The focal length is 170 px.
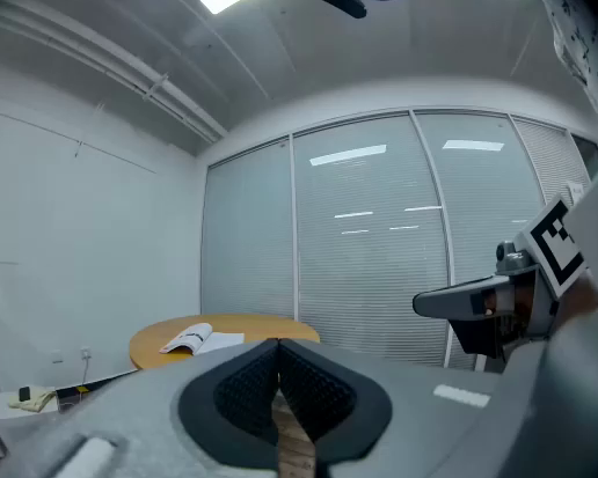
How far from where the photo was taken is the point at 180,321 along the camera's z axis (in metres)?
0.917

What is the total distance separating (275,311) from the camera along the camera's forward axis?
1.342 metres

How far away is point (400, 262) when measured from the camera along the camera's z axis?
3.702 feet

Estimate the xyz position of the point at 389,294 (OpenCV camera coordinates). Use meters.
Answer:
(0.628, 0.367, 1.106)

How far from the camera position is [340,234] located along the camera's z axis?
1.305 m

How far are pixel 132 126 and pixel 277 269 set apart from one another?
2.243 metres

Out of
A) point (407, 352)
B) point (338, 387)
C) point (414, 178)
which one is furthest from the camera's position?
point (414, 178)

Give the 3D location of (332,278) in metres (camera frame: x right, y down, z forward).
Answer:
(0.245, 0.286, 1.257)

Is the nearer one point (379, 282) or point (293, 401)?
point (293, 401)

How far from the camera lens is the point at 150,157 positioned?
147.8 cm

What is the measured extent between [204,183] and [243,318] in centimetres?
169.5

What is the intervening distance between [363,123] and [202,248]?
2038 mm

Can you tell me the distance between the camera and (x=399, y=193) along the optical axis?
47.91 inches

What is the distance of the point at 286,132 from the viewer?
5.394 feet

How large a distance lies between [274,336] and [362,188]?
47.05 inches

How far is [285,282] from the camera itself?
4.486 feet

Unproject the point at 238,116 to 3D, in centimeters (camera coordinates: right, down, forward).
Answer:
(-76.0, -166.1, 200.5)

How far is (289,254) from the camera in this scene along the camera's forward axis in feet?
4.619

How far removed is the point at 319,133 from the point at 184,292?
2.169m

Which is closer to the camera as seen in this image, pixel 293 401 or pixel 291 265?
pixel 293 401

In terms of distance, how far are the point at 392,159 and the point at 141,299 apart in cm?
250.6

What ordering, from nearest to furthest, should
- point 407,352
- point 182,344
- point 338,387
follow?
point 338,387
point 182,344
point 407,352

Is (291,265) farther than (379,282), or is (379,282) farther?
(291,265)
